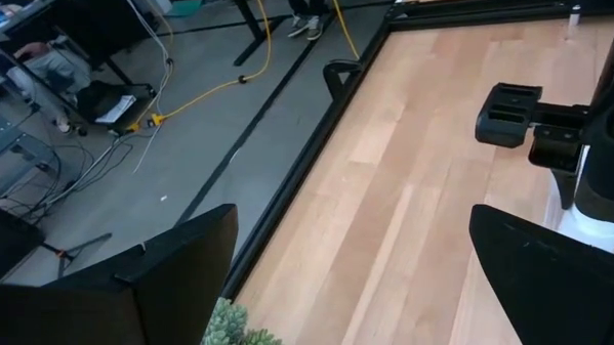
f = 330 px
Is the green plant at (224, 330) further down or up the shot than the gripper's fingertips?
down
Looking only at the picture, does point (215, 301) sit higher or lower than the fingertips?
lower
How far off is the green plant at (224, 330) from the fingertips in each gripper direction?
88 millimetres left, 158 millimetres down, 104 millimetres forward
